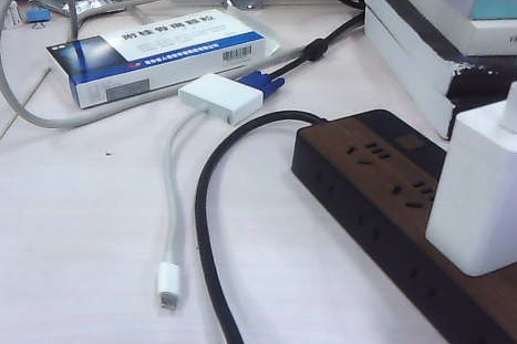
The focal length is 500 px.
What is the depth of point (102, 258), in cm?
28.5
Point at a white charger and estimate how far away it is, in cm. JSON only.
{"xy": [485, 198], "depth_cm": 20.3}
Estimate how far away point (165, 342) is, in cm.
24.0
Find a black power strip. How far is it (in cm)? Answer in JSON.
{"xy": [385, 195], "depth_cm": 27.1}
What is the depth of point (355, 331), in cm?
24.0
